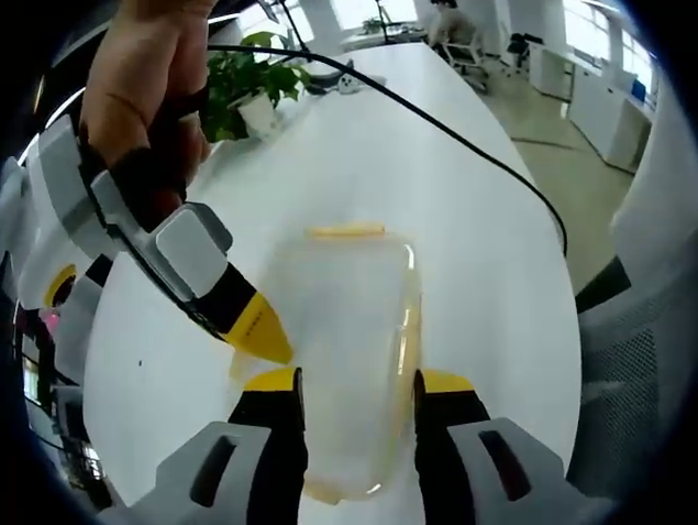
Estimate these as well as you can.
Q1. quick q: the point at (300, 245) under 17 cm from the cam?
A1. No.

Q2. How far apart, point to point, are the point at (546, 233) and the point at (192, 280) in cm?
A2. Just about 29.8 cm.

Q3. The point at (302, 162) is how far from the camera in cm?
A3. 37.3 cm or so.

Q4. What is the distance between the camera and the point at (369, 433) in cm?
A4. The point at (369, 433) sits about 15.2 cm away.

